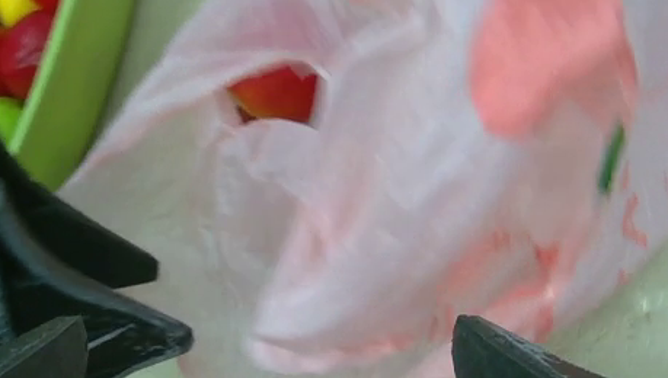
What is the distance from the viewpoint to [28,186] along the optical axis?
0.280 meters

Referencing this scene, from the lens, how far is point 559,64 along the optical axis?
0.825 ft

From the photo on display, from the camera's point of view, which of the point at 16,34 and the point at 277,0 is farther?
the point at 16,34

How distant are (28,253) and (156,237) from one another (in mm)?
169

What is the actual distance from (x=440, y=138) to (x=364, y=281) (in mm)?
64

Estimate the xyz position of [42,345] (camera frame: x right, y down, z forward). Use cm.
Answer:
(-5.4, 2.9, 11.1)

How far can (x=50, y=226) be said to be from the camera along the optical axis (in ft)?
0.951

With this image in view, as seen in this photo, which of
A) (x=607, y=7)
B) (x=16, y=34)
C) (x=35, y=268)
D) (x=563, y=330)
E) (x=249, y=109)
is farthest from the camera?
(x=16, y=34)

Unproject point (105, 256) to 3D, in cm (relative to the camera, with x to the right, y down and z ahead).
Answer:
(-11.6, 3.4, 30.9)

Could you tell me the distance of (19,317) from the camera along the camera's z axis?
0.223 meters

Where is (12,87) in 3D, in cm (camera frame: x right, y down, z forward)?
(-23.1, -7.3, 43.7)

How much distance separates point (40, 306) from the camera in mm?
227

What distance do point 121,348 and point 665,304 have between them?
250 millimetres

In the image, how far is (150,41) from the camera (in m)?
0.472

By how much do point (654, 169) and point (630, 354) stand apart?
0.087m

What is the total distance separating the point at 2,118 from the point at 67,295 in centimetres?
25.0

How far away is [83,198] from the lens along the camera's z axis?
0.343 m

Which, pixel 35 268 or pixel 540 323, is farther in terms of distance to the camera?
pixel 540 323

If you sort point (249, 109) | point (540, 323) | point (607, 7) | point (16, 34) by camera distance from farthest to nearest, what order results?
point (16, 34) > point (249, 109) > point (540, 323) > point (607, 7)

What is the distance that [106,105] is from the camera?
18.72 inches

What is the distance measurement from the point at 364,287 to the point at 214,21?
0.161 metres

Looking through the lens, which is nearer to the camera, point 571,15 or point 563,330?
point 571,15

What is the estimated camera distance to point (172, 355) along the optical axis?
274 mm
